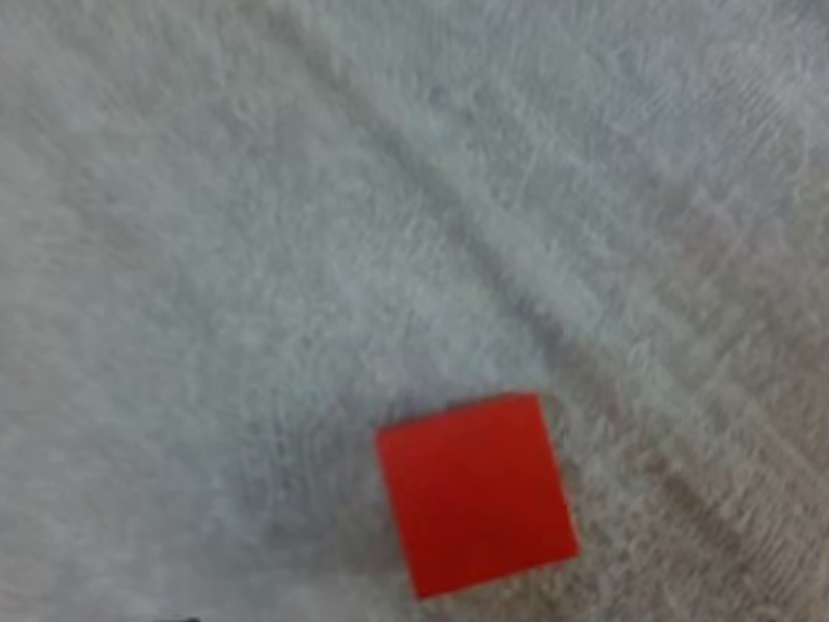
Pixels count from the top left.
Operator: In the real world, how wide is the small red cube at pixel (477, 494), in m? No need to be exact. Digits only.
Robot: 0.04
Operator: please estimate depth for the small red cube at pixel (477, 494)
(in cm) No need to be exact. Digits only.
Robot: 25
